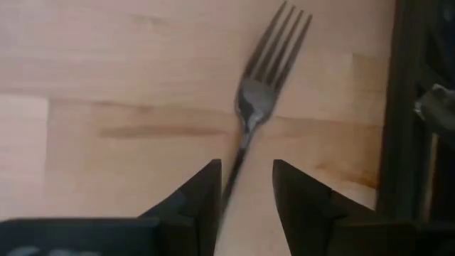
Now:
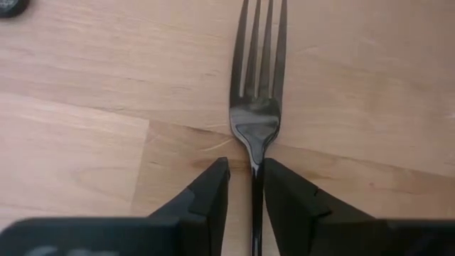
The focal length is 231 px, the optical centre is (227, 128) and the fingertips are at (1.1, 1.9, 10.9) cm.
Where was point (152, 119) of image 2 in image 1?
[52, 98]
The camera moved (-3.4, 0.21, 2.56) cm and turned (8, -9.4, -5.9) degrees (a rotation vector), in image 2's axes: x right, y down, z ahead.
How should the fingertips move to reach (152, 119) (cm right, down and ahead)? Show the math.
Same point in image 1: (52, 98)
Lens distortion: small
With the camera's turn undone = (52, 98) rotated by (-8, 9.4, 5.9) degrees = (109, 118)
Disparity in x = 109 - 152 = -43 px
Pixels from centre = 109 - 227 = -118 px
Depth = (focal length * move right - pixels from centre * move ahead) / disparity = (231 * (-3.4) - (-118) * 2.56) / (-43) = (-785.4 - (-302.08)) / (-43) = -483.32 / (-43) = 11.2 cm
Right of the camera = (x - centre x) * depth / focal length = (152 - 227) * 11.2 / 231 = -3.6 cm
Down from the camera = (y - centre y) * depth / focal length = (119 - 128) * 11.2 / 231 = -0.4 cm
From the fingertips = (right, down, depth) - fingertips = (-3.6, -0.4, 11.2) - (1.1, 1.9, 10.9) = (-4.7, -2.3, 0.3) cm
Between the fingers? no
